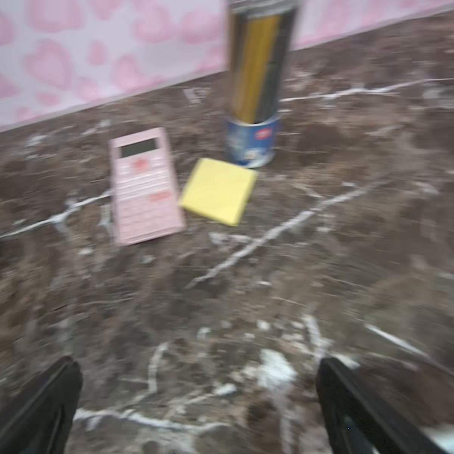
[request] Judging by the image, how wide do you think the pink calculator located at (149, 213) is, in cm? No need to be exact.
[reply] 8 cm
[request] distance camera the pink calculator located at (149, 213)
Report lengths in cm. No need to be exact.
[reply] 31 cm
